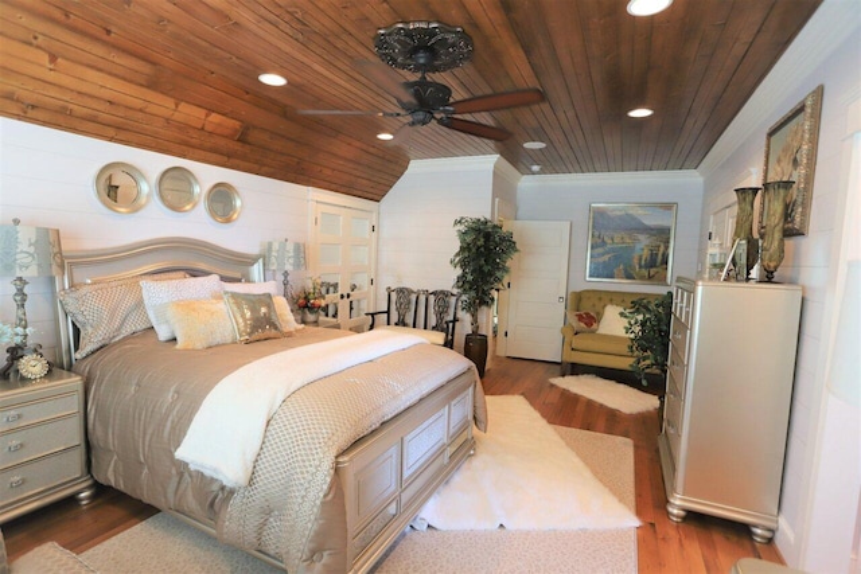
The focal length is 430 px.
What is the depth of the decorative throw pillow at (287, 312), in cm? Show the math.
Edges: (272, 295), (296, 330)
True size ≈ 32.5 cm
Size in the image = √((296 − 272)² + (330 − 295)²) = 42 px
Distance from the camera = focal length × true size / size in the image = 430 × 32.5 / 42 = 332.7 cm
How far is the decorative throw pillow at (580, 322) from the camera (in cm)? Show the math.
Edges: (567, 321), (598, 321)
True size ≈ 38.6 cm
Size in the image = 598 − 567 = 31 px
Distance from the camera = focal length × true size / size in the image = 430 × 38.6 / 31 = 535.4 cm
